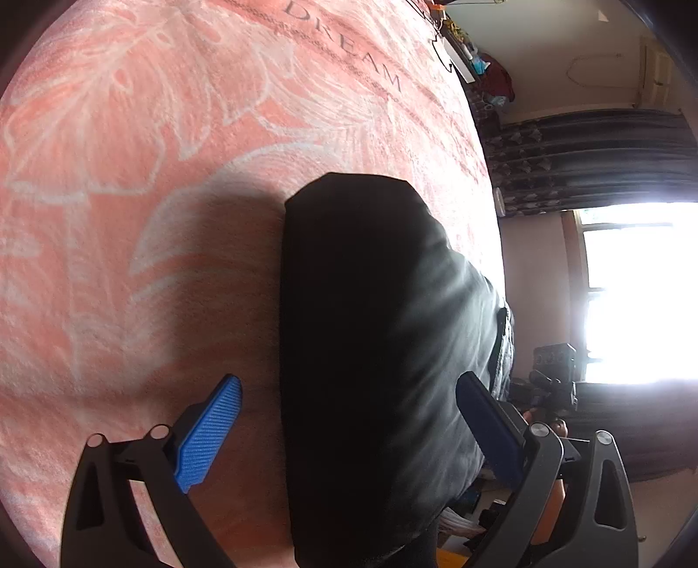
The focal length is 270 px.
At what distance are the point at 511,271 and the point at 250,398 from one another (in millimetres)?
2397

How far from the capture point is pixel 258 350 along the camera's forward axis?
5.60 inches

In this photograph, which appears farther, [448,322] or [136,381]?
[448,322]

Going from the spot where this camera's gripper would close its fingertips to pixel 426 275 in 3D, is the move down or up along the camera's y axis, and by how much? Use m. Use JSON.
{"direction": "up", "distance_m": 0.045}

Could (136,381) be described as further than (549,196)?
No

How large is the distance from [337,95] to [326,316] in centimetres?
20.5

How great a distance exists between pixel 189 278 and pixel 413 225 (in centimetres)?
11.5

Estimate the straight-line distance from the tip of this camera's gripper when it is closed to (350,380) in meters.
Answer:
0.01

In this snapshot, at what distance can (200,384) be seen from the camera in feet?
0.38

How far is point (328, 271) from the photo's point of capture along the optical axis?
0.13 m

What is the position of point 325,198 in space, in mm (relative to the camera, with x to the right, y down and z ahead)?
(-12, -51, 133)

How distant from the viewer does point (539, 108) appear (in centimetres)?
156.3

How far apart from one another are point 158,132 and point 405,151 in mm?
253

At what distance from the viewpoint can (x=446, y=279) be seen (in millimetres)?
141

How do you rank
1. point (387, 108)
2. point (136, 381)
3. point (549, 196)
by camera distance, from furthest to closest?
point (549, 196) > point (387, 108) > point (136, 381)

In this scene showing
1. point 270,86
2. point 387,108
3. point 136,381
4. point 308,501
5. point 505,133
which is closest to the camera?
point 136,381

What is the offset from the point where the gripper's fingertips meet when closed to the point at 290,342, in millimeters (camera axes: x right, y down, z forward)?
(-31, -11, 9)

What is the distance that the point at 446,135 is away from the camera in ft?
1.29

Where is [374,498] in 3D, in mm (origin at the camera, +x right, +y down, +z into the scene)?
(13, 103, 108)

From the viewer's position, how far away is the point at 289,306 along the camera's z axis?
0.462ft

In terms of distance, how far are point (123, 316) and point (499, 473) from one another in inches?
6.33

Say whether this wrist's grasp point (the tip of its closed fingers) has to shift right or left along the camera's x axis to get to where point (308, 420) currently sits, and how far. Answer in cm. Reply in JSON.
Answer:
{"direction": "left", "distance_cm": 2.0}

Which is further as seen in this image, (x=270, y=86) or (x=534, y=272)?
(x=534, y=272)

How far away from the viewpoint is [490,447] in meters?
0.07

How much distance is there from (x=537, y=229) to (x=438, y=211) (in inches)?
86.12

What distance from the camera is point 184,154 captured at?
109mm

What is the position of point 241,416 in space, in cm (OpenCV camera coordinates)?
(-6.0, 6.6, 13.0)
